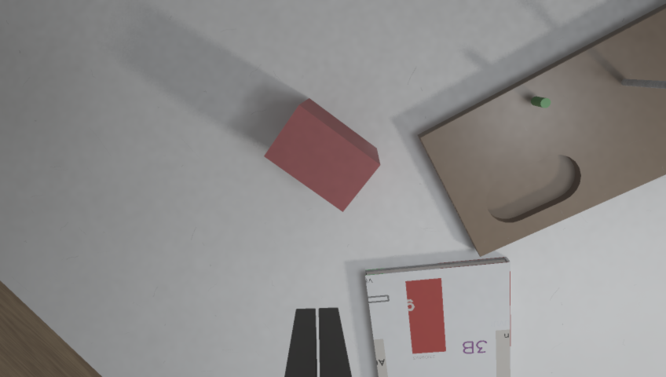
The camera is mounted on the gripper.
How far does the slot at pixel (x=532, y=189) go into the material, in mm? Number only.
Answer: 9
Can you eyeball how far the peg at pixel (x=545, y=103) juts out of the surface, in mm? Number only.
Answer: 17
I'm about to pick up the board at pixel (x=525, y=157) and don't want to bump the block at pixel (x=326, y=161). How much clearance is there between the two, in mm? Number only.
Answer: 35
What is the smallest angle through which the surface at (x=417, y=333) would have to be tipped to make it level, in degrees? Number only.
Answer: 0
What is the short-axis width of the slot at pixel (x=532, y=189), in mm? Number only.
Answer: 41
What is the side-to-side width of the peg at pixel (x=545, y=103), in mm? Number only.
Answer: 7
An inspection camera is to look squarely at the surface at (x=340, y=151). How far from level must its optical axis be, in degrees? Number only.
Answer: 90
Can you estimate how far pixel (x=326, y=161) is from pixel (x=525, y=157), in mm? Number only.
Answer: 160
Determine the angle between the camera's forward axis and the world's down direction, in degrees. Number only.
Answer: 18
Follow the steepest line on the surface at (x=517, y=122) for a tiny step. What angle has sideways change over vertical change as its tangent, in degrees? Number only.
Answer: 90
